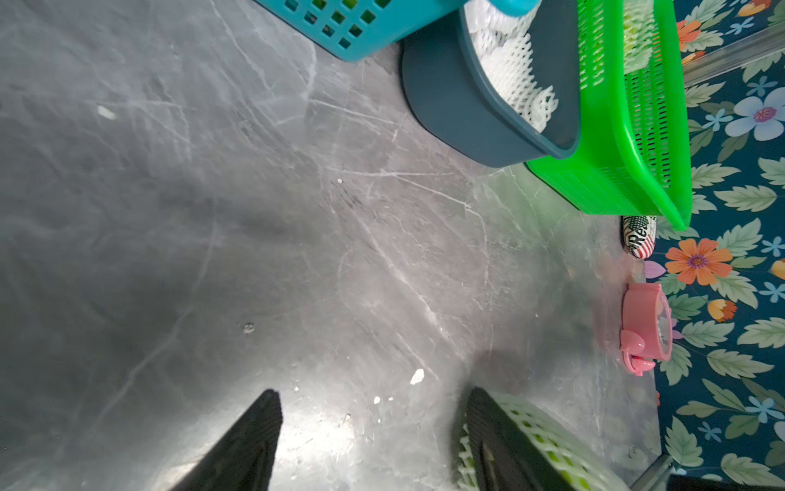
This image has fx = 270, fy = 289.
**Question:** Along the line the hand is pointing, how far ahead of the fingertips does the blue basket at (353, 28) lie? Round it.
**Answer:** 12 centimetres ahead.

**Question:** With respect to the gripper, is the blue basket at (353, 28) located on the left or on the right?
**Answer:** The blue basket at (353, 28)? left.

